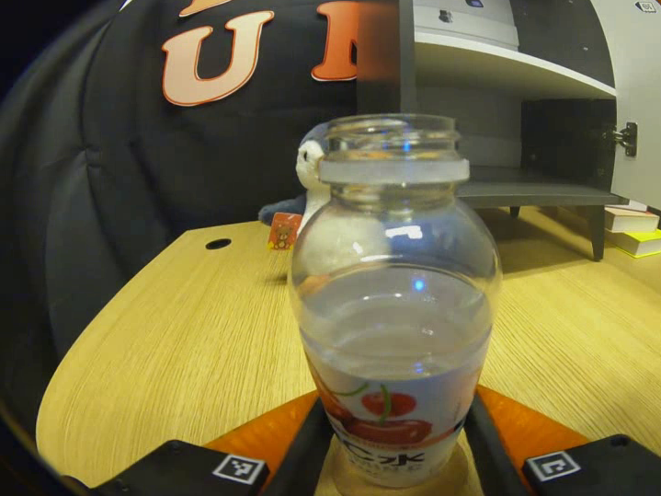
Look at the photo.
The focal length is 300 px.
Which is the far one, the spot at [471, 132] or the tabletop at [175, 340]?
The spot at [471, 132]
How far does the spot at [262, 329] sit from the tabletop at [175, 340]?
110 mm
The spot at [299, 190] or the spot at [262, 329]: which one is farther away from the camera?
The spot at [299, 190]
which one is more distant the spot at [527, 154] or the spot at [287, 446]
The spot at [527, 154]
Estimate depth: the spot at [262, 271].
449 mm
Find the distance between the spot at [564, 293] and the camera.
283 mm
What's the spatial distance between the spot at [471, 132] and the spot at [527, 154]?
132 mm
